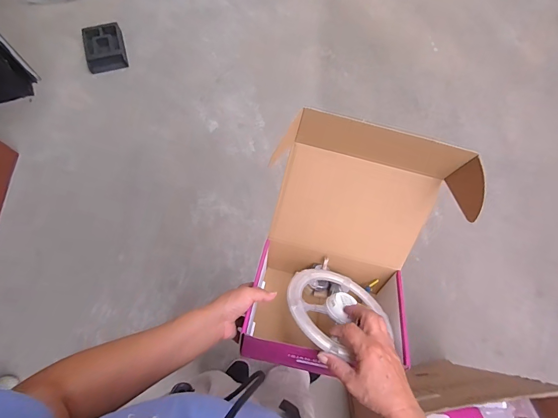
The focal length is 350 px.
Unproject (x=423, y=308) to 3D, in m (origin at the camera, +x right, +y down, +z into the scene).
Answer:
(0.584, 0.403, 1.405)

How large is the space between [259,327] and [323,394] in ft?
2.575

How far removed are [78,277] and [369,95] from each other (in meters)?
1.447

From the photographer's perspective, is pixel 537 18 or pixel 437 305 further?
pixel 537 18

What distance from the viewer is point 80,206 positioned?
4.416 ft

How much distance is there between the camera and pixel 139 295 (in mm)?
1257

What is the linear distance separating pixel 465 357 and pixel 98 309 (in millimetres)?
1362

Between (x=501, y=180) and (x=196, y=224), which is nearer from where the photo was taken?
(x=196, y=224)

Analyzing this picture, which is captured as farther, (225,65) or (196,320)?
(225,65)

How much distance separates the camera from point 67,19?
155.5 centimetres

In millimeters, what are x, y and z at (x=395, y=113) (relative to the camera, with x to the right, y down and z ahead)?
(550, -451, 1637)

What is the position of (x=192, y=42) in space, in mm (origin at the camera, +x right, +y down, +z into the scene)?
(-412, -796, 1661)

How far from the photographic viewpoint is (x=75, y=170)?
4.511 feet

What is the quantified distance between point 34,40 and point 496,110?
2070 mm

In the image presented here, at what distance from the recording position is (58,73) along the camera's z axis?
4.946 ft

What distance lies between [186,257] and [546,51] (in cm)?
195.4

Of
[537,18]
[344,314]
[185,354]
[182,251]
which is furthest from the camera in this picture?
[537,18]

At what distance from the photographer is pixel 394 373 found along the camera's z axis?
0.428m

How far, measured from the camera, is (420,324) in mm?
1395

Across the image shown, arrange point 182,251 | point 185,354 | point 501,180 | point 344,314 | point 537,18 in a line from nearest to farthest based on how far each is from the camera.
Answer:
point 185,354
point 344,314
point 182,251
point 501,180
point 537,18

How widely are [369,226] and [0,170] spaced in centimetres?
134.9

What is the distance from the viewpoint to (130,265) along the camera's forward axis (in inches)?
51.74

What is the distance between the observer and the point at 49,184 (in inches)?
52.46
